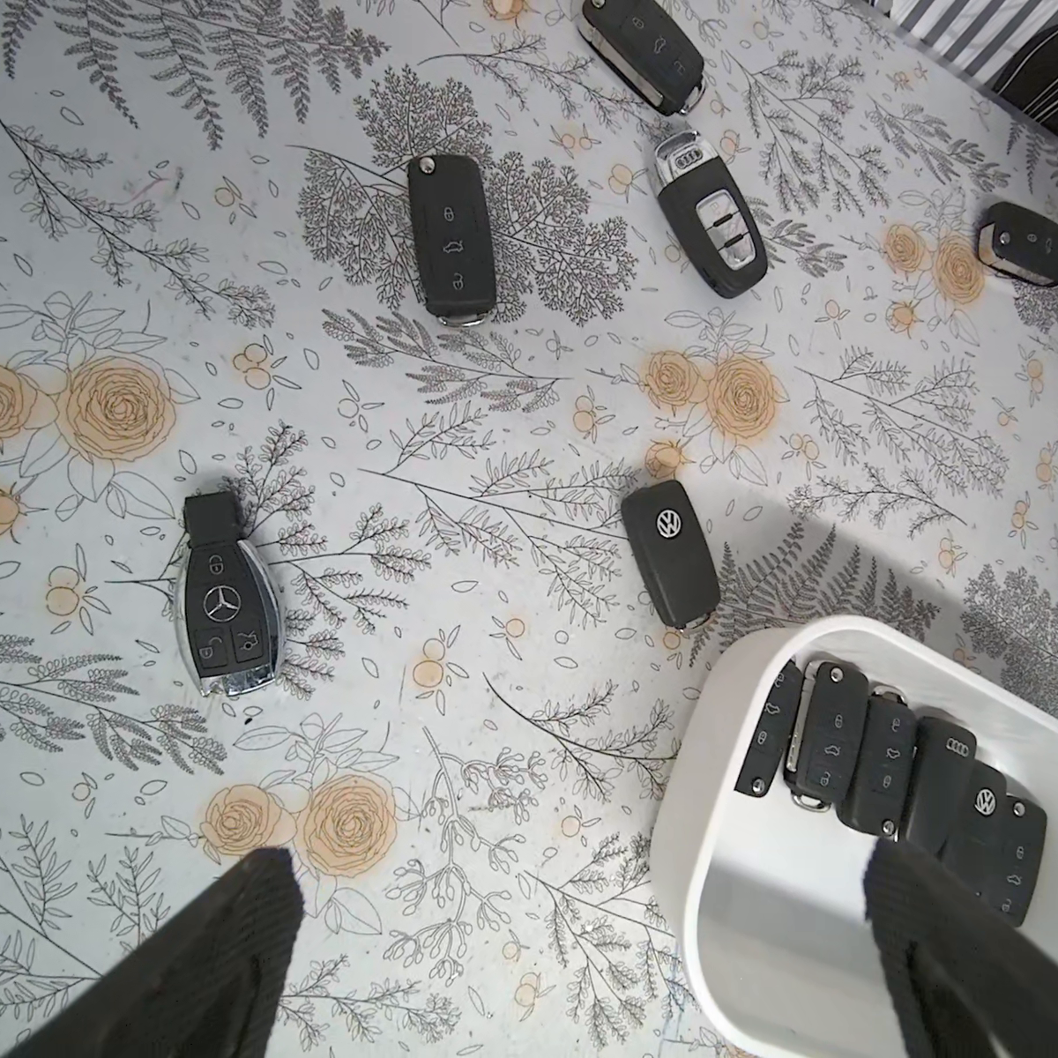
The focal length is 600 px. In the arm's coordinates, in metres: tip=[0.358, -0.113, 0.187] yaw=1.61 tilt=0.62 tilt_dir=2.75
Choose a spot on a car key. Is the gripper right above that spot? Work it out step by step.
Car key: at (447, 189)
Where the gripper would land: (456, 690)
Error right in the image ≈ -0.009 m
Error up in the image ≈ 0.205 m
Image right, in the arm's axes = (cos(yaw), sin(yaw)) = (cos(1.61), sin(1.61)) = (-0.039, 0.999)
Image up, in the arm's axes = (-sin(yaw), cos(yaw)) = (-0.999, -0.039)
Move = error right · image right + error up · image up = -0.009 · (-0.039, 0.999) + 0.205 · (-0.999, -0.039) = (-0.204, -0.017) m
Goal = tip + move = (0.358, -0.113) + (-0.204, -0.017) = (0.154, -0.130) m
Length of the move = √((-0.204)² + (-0.017)²) = 0.205 m
Lined up (within 0.02 m)? 0.205 ≥ 0.02, so no
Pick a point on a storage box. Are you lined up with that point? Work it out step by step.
Storage box: at (758, 865)
Where the gripper would land: (456, 690)
Error right in the image ≈ 0.150 m
Error up in the image ≈ -0.088 m
Image right, in the arm's axes = (cos(yaw), sin(yaw)) = (cos(1.61), sin(1.61)) = (-0.039, 0.999)
Image up, in the arm's axes = (-sin(yaw), cos(yaw)) = (-0.999, -0.039)
Move = error right · image right + error up · image up = 0.150 · (-0.039, 0.999) + (-0.088) · (-0.999, -0.039) = (0.082, 0.153) m
Goal = tip + move = (0.358, -0.113) + (0.082, 0.153) = (0.440, 0.040) m
Length of the move = √(0.082² + 0.153²) = 0.174 m
Lined up (within 0.02 m)? 0.174 ≥ 0.02, so no
